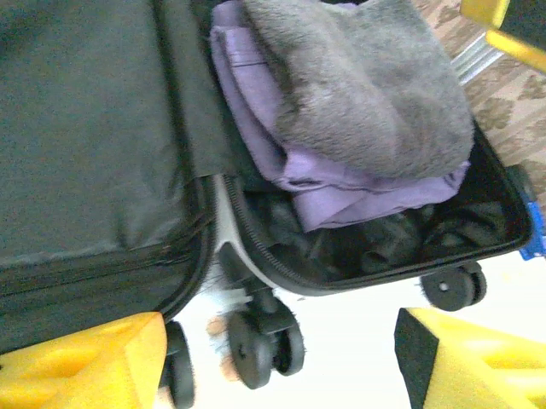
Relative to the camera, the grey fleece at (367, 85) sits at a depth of 255 millimetres.
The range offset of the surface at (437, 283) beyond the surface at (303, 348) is 133 millimetres.
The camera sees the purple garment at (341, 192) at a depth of 299 millimetres.
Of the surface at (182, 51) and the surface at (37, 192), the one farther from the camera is the surface at (182, 51).
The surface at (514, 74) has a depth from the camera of 614 millimetres.
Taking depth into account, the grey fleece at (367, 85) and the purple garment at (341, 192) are 92 millimetres apart.
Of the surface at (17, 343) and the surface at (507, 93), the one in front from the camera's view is the surface at (17, 343).
